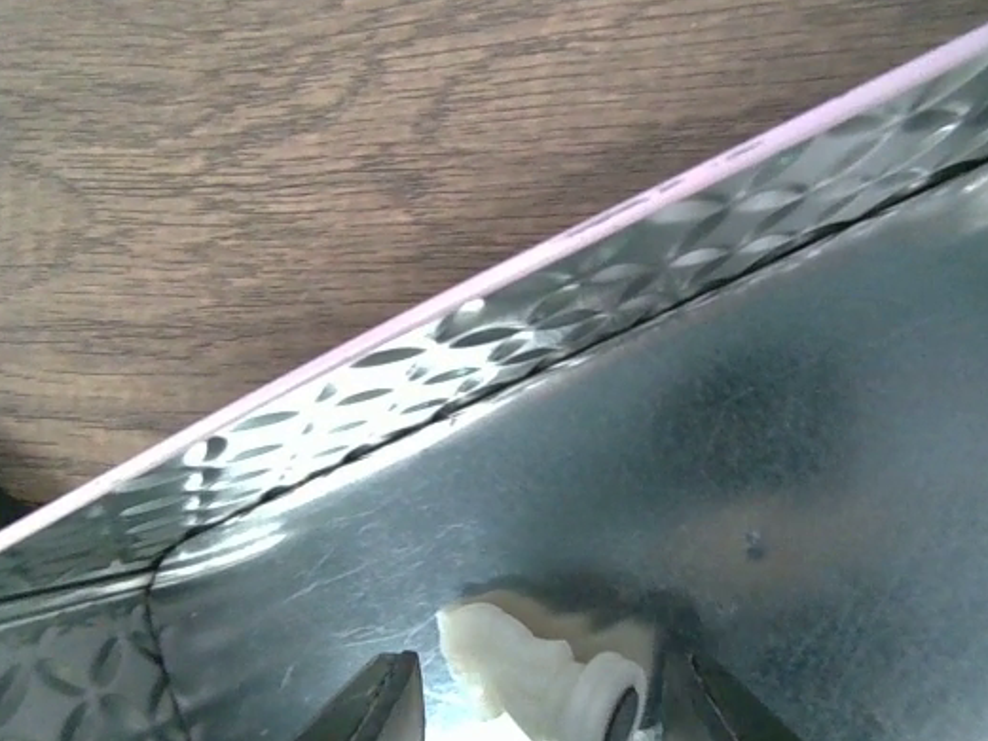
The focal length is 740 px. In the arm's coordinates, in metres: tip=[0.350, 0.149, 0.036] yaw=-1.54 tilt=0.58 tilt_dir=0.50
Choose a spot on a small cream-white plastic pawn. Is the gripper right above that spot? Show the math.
Small cream-white plastic pawn: at (560, 700)
Spot straight below the gripper: (550, 688)
Gap right in the picture ≈ 0.002 m
Gap up in the picture ≈ -0.002 m
Picture right, in the arm's axes = (cos(yaw), sin(yaw)) = (cos(-1.54), sin(-1.54)) = (0.031, -1.000)
Picture up, in the arm's axes = (-sin(yaw), cos(yaw)) = (1.000, 0.031)
Move = gap right × picture right + gap up × picture up = 0.002 × (0.031, -1.000) + (-0.002) × (1.000, 0.031) = (-0.002, -0.002) m
New position = tip + move = (0.350, 0.149) + (-0.002, -0.002) = (0.348, 0.147) m
Distance to move = √((-0.002)² + (-0.002)²) = 0.003 m
Lined up (within 0.02 m)? 0.003 < 0.02, so yes
